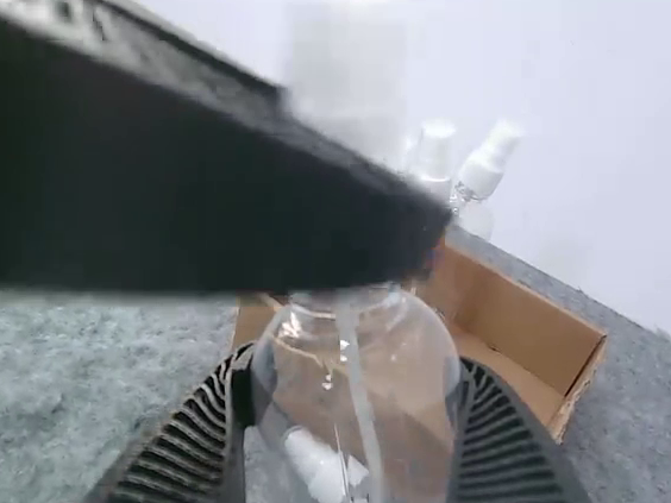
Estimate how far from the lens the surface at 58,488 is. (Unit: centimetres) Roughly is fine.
23 centimetres
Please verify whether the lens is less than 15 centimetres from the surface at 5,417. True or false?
false
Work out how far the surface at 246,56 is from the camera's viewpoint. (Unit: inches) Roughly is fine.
24 inches
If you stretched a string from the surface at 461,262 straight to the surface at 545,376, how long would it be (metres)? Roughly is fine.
0.09 metres
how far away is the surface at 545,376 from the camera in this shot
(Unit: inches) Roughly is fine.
13 inches
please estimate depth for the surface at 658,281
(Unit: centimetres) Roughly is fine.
42 centimetres
